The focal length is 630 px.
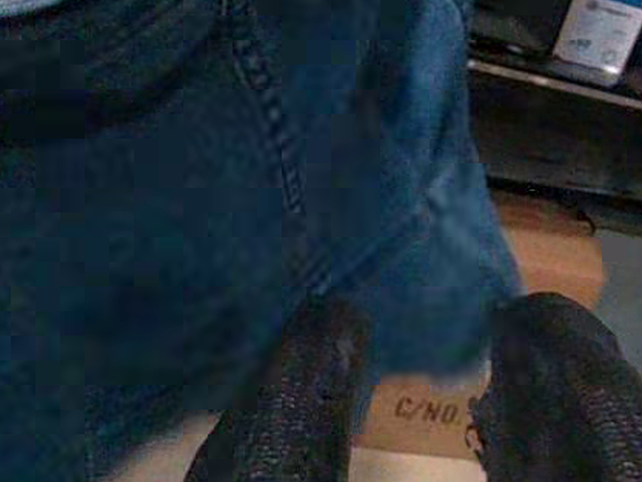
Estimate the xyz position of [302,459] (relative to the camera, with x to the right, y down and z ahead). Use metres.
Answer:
(-0.002, 0.022, 0.063)

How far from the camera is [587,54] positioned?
799 mm

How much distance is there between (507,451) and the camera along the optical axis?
8.3 centimetres

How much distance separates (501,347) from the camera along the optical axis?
0.085 m

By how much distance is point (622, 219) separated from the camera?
3.292 ft

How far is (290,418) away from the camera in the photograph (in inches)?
2.60

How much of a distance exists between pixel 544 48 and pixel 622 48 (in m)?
0.176

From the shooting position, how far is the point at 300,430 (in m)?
0.065

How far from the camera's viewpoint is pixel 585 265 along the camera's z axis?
84.8 centimetres

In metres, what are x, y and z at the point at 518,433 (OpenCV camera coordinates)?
(0.026, 0.026, 0.079)

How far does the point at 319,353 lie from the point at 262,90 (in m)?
0.124

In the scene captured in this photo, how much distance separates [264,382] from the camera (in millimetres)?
71
